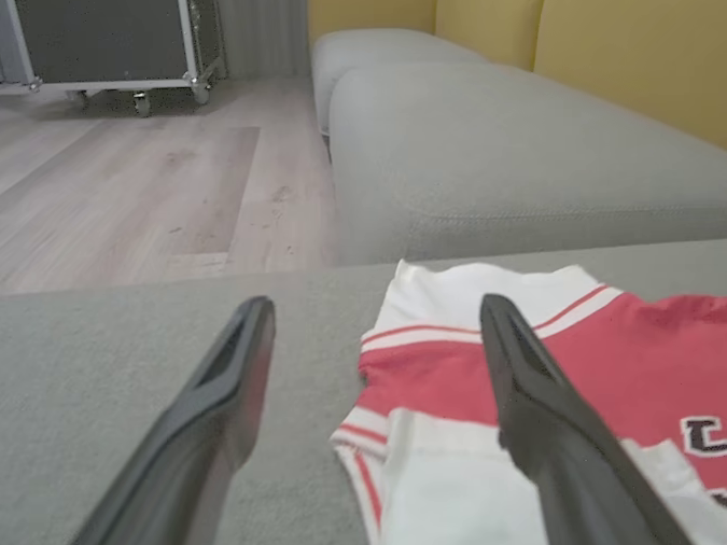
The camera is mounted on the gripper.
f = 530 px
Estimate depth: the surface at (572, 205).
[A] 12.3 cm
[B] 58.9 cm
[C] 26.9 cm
[B] 58.9 cm
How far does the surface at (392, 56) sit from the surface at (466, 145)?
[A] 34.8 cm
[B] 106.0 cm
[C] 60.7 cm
[B] 106.0 cm
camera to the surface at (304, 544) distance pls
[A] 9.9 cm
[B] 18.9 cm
[B] 18.9 cm
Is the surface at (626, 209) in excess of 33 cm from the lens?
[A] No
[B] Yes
[B] Yes
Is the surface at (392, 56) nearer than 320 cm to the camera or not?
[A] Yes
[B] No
[A] Yes
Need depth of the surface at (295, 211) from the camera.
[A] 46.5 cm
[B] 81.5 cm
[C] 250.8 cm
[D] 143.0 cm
[D] 143.0 cm
